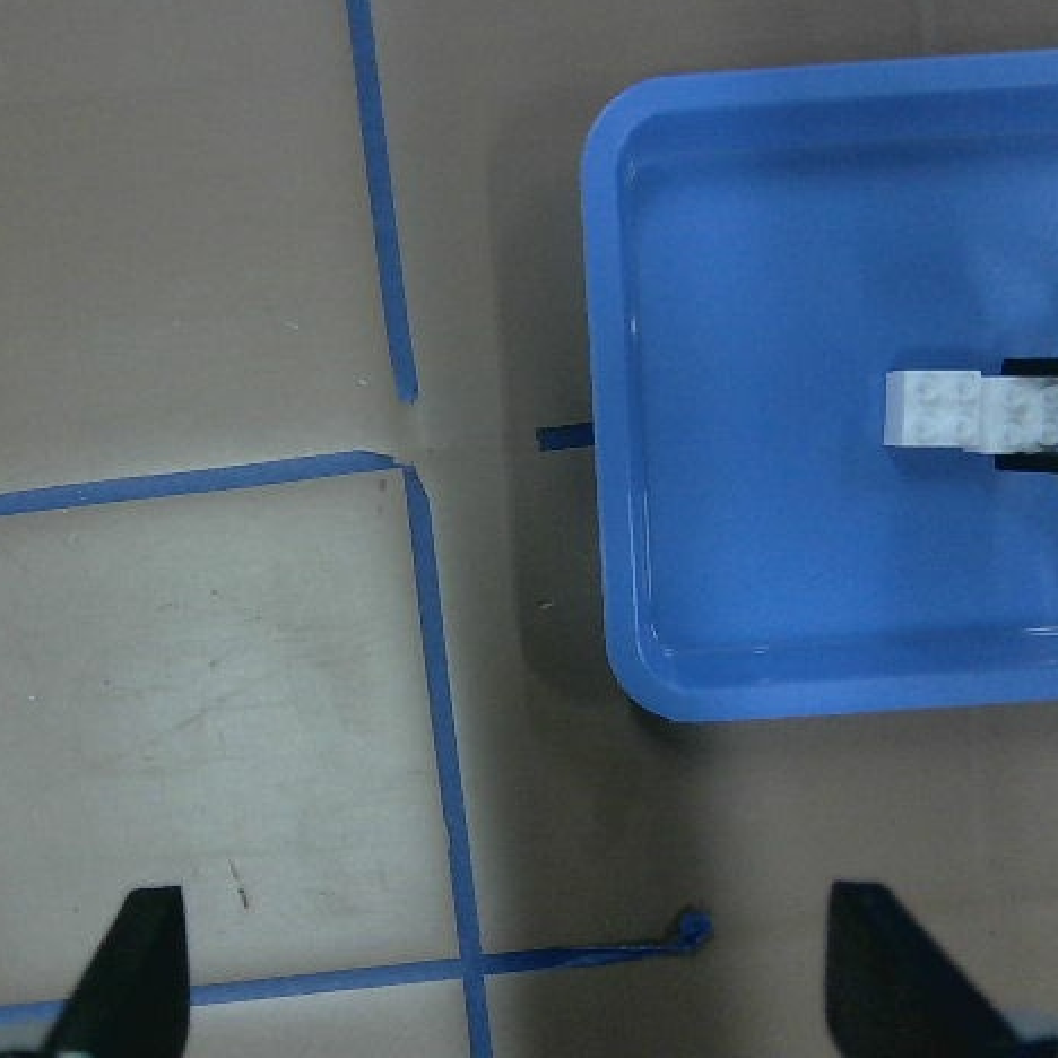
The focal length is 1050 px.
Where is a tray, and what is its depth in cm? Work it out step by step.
Location: (787, 270)
Edge pixels: (860, 64), (895, 708)
Span in pixels = √((895 - 860)² + (708 - 64)²) = 645 px
Real span ≈ 26.6 cm
Depth = focal length · real span / span in pixels = 1050 · 26.6 / 645 = 43.3 cm
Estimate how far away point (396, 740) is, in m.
0.48
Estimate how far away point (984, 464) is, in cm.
46.2
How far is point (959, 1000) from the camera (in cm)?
11.3
